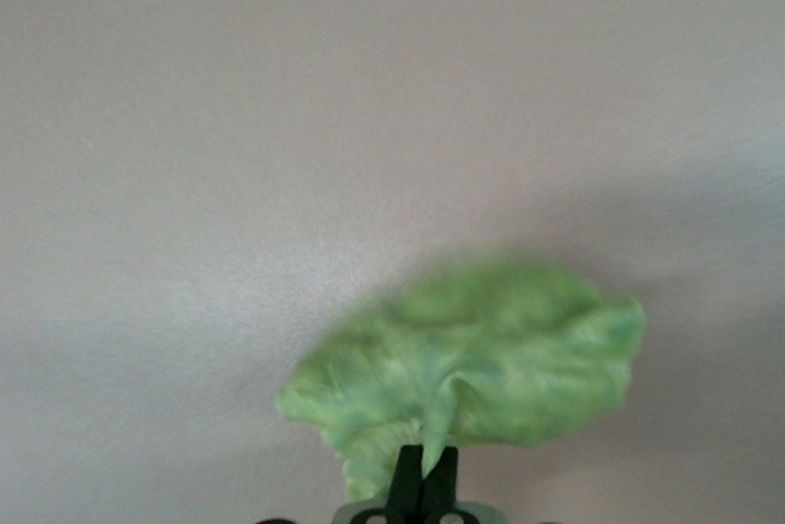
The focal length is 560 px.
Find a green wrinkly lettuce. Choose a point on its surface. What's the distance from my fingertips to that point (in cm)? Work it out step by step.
Where the fingertips would meet: pixel (427, 496), depth ≈ 16.4 cm
Green wrinkly lettuce: pixel (502, 349), depth ≈ 16.7 cm
Ahead = object depth - fingertip depth = 16.7 - 16.4 = 0.3 cm
Right of the fingertips ≈ 2.2 cm
Down from the fingertips ≈ -4.3 cm
Total distance = √(ahead² + right² + down²) = √(0.3² + 2.2² + (-4.3)²) = 4.8 cm
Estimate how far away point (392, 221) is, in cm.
21.0
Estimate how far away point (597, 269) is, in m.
0.206
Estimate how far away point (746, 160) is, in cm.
20.0
